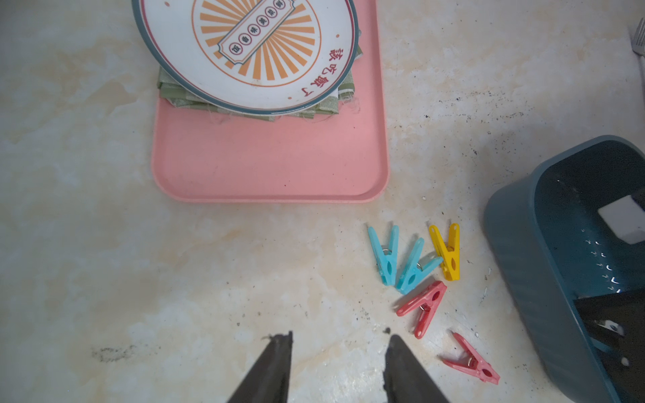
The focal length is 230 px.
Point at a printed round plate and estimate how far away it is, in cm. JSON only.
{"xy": [263, 56], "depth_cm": 22.2}
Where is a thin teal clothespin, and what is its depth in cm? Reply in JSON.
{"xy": [386, 261], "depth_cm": 21.4}
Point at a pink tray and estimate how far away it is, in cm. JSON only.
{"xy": [222, 158], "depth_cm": 21.5}
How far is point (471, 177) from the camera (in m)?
0.258
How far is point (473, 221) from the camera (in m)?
0.250
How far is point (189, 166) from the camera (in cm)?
20.9
